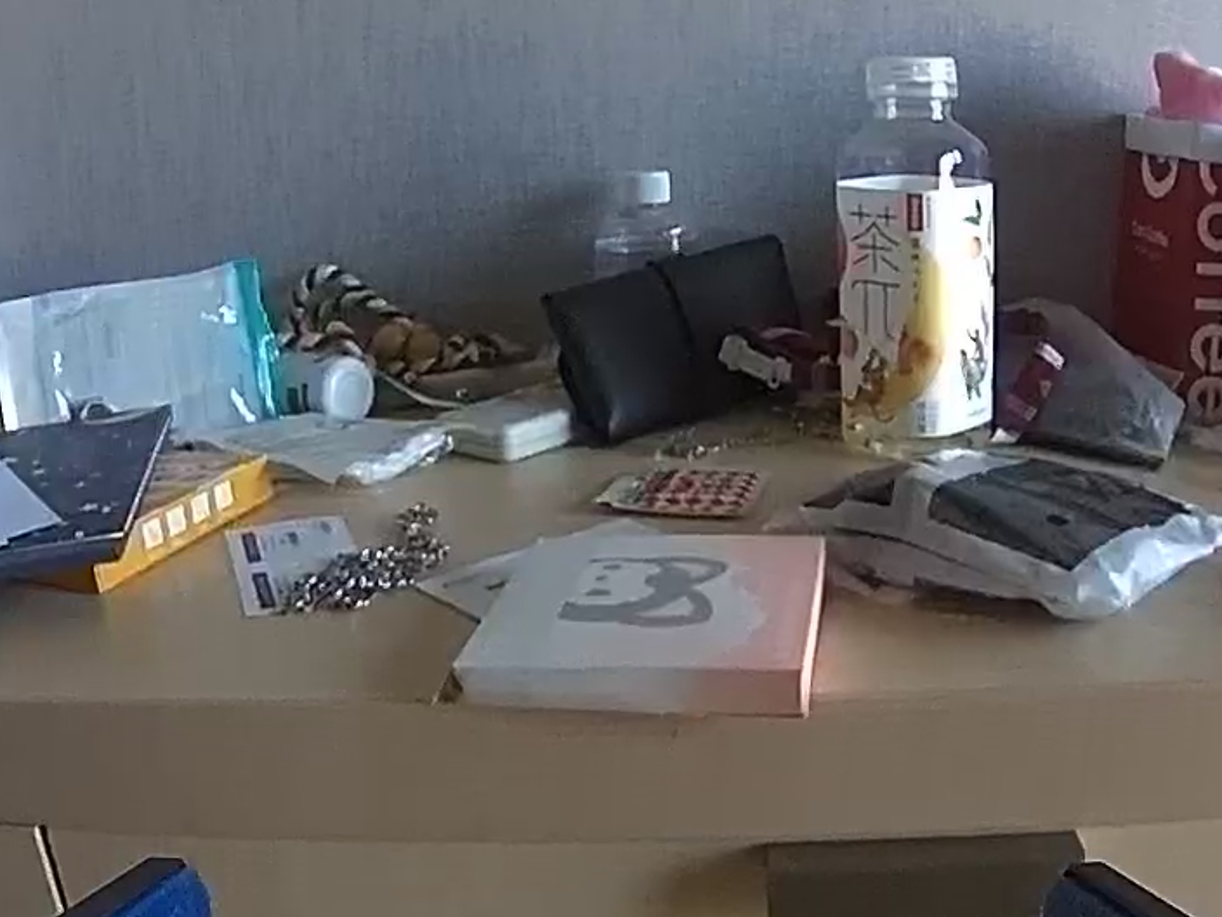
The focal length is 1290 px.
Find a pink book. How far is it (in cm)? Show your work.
Location: (646, 626)
Endpoints: (489, 614), (818, 629)
Size in pixels = √((818 − 489)² + (629 − 614)²) = 329 px
Actual size ≈ 9.7 cm
Distance from the camera = focal length × actual size / size in pixels = 1290 × 9.7 / 329 = 38.0 cm
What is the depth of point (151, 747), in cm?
37.2
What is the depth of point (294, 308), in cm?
71.7
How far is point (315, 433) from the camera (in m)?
0.592
